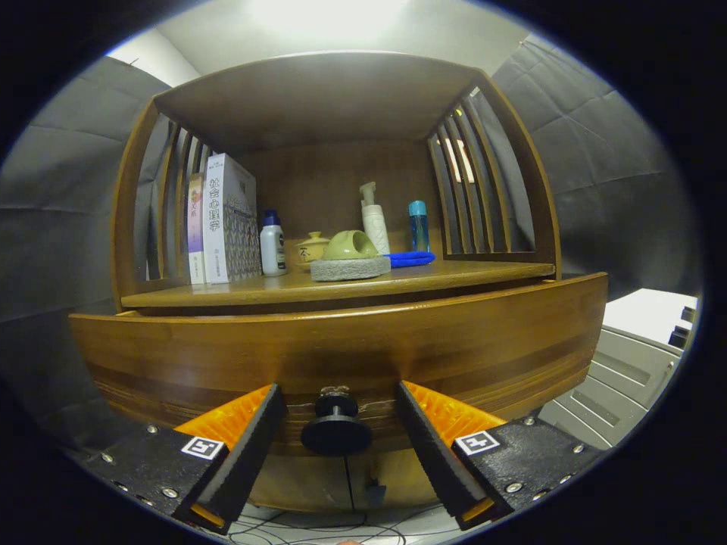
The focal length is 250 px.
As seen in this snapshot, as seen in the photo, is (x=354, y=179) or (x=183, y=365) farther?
(x=354, y=179)

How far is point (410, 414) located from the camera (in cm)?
11.2

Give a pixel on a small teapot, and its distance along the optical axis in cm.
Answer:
[312,247], 43.7 cm

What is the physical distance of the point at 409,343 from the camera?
0.485ft

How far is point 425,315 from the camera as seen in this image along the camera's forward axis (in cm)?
14.8

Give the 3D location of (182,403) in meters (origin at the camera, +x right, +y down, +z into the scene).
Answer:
(-0.140, 0.120, 0.129)

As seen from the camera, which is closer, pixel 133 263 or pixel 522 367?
pixel 522 367

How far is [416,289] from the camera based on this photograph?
22.5 centimetres

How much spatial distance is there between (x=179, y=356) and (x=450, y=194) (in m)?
0.563

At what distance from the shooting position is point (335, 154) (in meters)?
0.547

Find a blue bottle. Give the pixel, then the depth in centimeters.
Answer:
(419, 225), 48.4 centimeters

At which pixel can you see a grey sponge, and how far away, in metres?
(349, 269), 0.250 metres

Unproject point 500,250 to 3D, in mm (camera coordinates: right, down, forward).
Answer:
(230, -43, 370)

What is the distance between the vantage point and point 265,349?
0.451ft

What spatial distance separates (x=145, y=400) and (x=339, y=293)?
22.4 cm

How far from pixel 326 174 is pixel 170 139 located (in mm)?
370

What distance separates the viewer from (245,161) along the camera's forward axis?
526 millimetres

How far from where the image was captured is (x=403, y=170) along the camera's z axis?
0.564m

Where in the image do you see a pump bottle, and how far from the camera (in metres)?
(375, 219), 0.487 metres

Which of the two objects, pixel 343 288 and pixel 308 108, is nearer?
pixel 343 288

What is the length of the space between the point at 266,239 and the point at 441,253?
0.402 m

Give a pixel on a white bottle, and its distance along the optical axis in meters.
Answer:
(273, 246), 0.414 meters

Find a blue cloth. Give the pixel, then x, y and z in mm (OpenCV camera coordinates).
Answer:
(411, 259), at (82, -26, 417)
